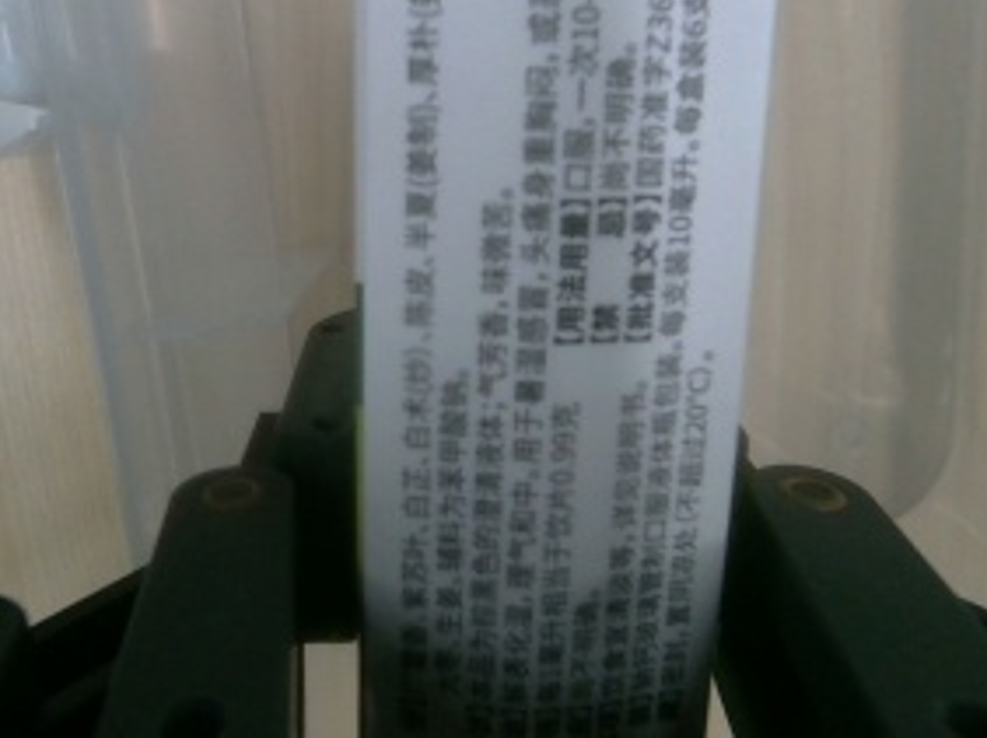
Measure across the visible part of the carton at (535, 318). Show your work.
Physical span: about 3.2 cm
Opposite edges: (362, 318), (747, 318)
Span in the image = 747 - 362 = 385 px
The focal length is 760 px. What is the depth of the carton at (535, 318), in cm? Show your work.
Distance = focal length * physical span / span in the image = 760 * 3.2 / 385 = 6.3 cm
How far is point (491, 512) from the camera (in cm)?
6.5
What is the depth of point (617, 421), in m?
0.064
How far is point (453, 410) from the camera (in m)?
0.064
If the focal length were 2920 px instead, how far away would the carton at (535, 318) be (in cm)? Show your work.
Distance = focal length * physical span / span in the image = 2920 * 3.2 / 385 = 24.3 cm
